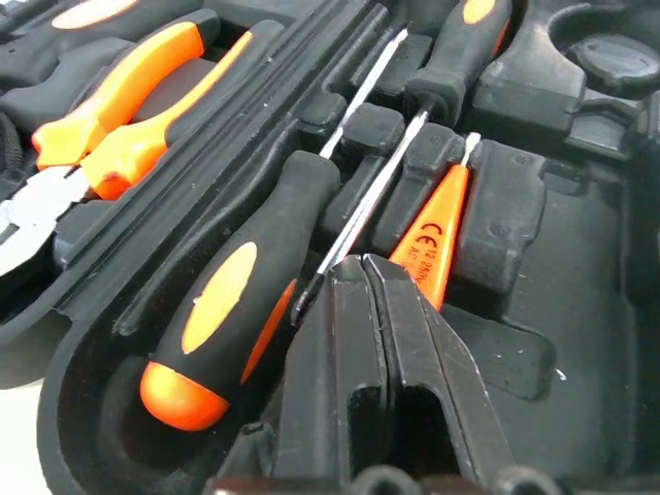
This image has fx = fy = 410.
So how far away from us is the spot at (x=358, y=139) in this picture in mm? ~129 millimetres
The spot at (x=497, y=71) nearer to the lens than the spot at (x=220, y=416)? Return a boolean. false
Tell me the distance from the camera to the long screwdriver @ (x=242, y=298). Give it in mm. ~96 millimetres
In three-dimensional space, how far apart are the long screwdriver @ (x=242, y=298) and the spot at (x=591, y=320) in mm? ~95 millimetres
